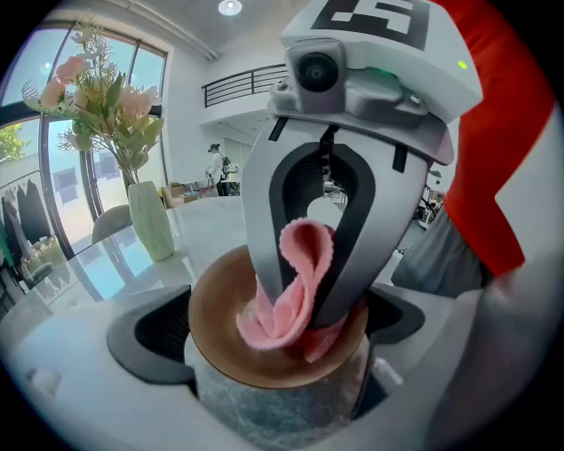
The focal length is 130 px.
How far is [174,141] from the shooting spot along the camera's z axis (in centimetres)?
238.8

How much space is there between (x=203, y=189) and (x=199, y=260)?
3610mm

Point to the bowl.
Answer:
[230, 327]

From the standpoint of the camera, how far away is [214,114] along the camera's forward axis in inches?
116.03

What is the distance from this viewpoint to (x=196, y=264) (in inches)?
7.50

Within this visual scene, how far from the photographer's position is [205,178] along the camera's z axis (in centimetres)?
342.0

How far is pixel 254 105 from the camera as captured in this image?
2.730 meters

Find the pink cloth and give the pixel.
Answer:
(295, 280)

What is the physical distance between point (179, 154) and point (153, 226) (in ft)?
12.828

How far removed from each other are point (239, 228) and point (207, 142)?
15.766ft

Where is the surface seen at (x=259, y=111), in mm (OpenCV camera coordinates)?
(-588, -3127, 2939)

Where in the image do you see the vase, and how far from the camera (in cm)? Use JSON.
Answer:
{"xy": [153, 220], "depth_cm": 16.4}

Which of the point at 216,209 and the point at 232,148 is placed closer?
the point at 216,209

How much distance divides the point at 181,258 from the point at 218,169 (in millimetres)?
3533

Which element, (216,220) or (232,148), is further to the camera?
(232,148)

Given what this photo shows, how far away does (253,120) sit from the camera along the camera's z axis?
12.708ft

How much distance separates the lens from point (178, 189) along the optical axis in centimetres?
251.7

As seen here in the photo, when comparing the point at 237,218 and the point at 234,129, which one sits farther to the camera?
the point at 234,129

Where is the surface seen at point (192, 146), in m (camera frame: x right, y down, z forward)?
(-2.527, -2.222, 2.989)

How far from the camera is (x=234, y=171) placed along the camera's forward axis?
154.1 centimetres
